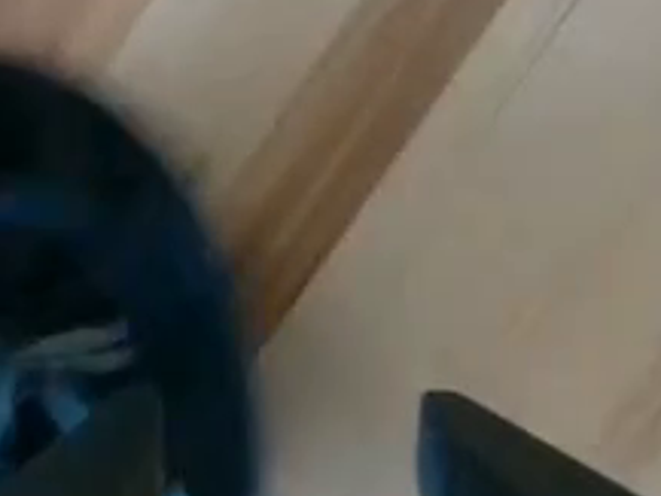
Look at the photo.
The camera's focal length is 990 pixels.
(1) what is distance of the point at (x=86, y=251) to the camera
Solution: Around 132 mm.
(2) Checking: how far is the point at (x=376, y=1) from the point at (x=141, y=165)?
Solution: I'd say 42 mm.
(3) The point at (x=537, y=479) or the point at (x=482, y=7), farther from camera?
Solution: My answer is the point at (x=482, y=7).
(4) Estimate the distance between the camera and the point at (x=376, y=1).
Solution: About 145 mm.
